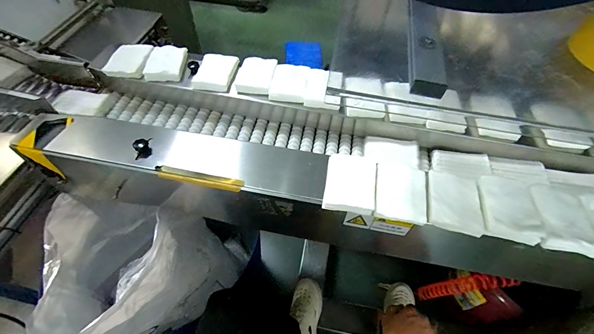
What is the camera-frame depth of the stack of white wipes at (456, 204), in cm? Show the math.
Edge pixels: (430, 170), (483, 234)
True span across the line of sight ~ 12.7 cm
Span in pixels = sqrt((483 - 430)**2 + (234 - 170)**2) = 83 px
Focal length ~ 280 px
Distance from the camera = focal length * true span / span in pixels = 280 * 12.7 / 83 = 42.8 cm
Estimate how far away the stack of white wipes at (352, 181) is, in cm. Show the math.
Edge pixels: (349, 155), (349, 212)
True span across the line of sight ~ 8.9 cm
Span in pixels = 212 - 155 = 57 px
Distance from the camera = focal length * true span / span in pixels = 280 * 8.9 / 57 = 43.7 cm
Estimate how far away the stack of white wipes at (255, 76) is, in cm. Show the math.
Edge pixels: (237, 91), (277, 60)
True span across the line of sight ~ 10.7 cm
Span in pixels = sqrt((277 - 237)**2 + (91 - 60)**2) = 51 px
Distance from the camera = focal length * true span / span in pixels = 280 * 10.7 / 51 = 58.7 cm
